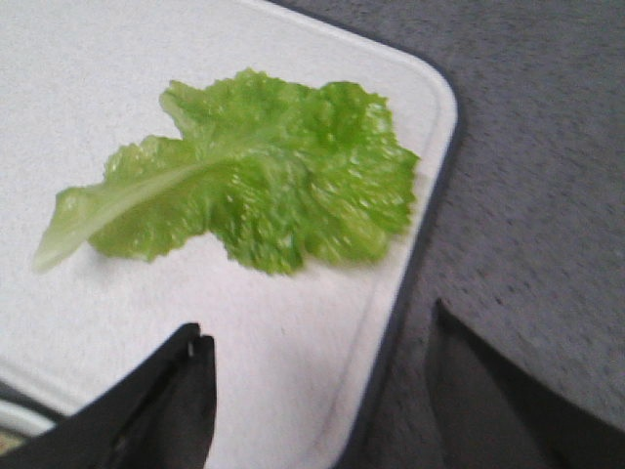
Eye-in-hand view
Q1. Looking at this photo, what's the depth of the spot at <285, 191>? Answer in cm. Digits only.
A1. 20.9

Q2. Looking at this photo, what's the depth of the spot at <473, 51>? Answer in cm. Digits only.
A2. 30.1

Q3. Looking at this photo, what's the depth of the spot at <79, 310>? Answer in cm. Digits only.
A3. 20.1

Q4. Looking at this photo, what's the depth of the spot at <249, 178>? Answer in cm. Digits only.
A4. 21.4

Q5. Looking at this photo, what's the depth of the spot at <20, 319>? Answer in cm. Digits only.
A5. 19.7

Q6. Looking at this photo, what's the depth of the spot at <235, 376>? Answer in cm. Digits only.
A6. 19.5

